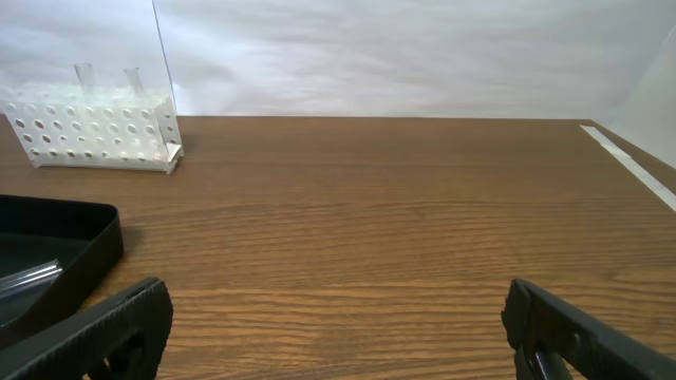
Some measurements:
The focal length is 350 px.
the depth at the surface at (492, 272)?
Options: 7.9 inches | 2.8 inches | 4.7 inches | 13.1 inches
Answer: 13.1 inches
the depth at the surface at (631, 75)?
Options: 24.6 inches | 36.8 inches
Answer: 24.6 inches
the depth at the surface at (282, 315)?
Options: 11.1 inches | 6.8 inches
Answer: 11.1 inches
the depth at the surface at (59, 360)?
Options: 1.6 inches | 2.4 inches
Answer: 2.4 inches
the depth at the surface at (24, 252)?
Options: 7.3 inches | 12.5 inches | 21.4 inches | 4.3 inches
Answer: 12.5 inches
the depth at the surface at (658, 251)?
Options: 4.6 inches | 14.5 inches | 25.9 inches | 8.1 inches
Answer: 14.5 inches
